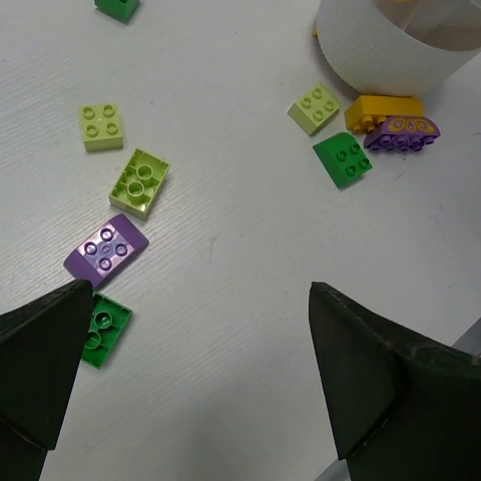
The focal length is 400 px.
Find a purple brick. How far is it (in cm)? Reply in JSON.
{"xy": [103, 255], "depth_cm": 30.0}
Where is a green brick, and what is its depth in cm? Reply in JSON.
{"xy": [342, 155], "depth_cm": 36.1}
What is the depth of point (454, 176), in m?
0.41
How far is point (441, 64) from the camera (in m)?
0.33
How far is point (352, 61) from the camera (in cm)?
35.9
